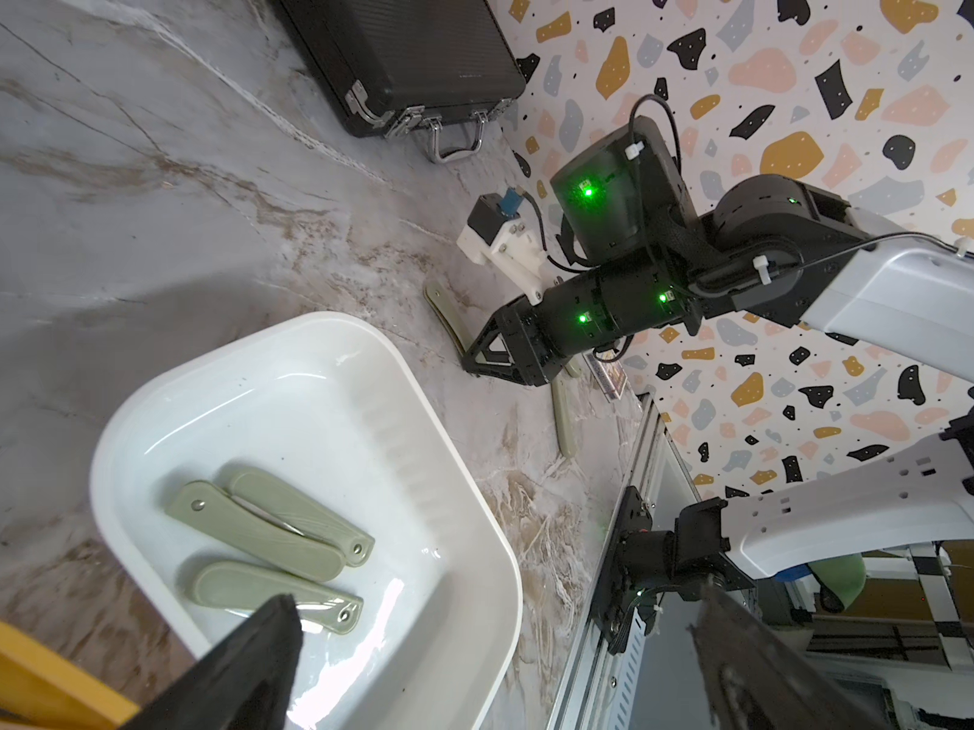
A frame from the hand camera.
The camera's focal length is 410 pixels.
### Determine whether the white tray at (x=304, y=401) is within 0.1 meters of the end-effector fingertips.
no

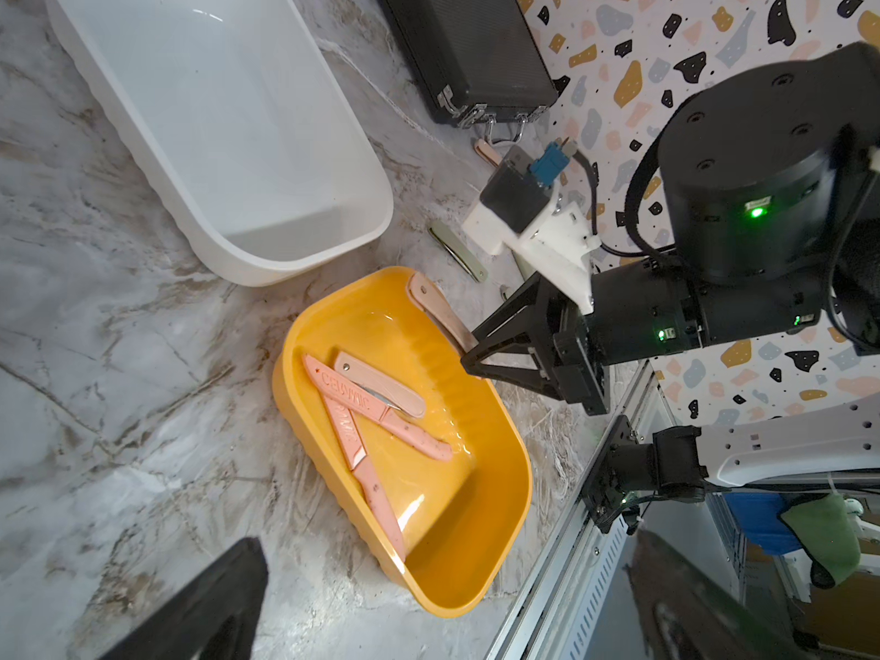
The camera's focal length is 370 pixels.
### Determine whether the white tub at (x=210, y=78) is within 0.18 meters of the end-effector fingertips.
no

